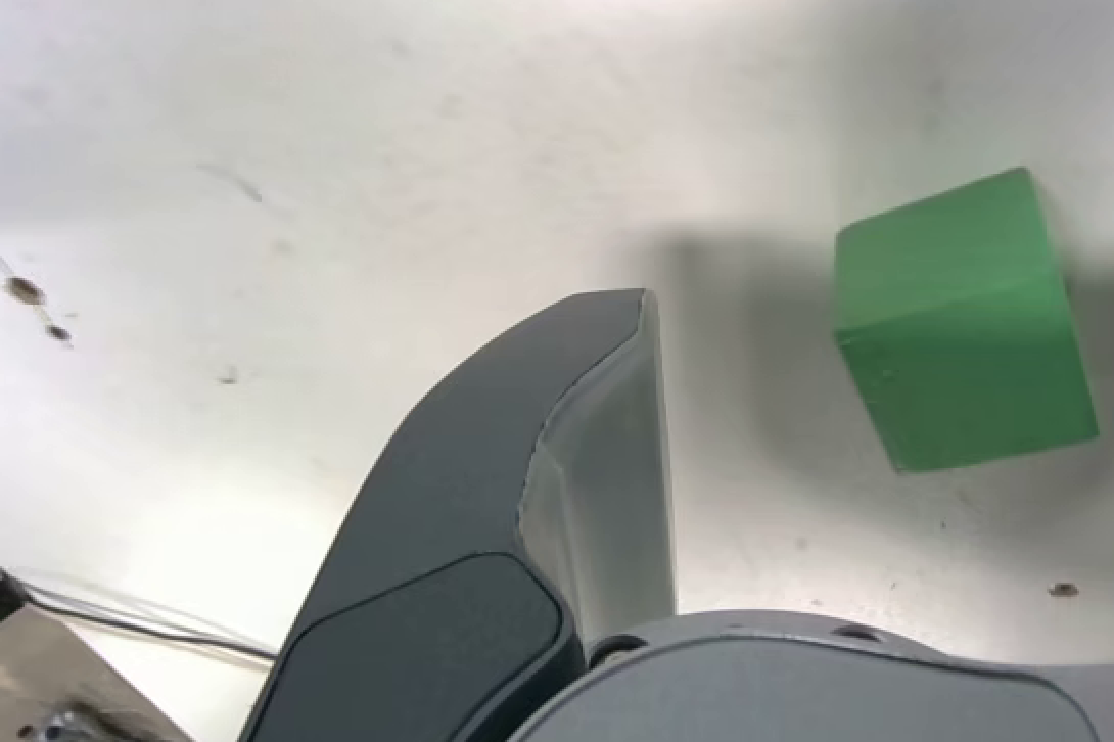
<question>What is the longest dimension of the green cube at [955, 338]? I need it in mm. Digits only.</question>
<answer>54</answer>
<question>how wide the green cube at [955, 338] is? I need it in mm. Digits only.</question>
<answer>38</answer>
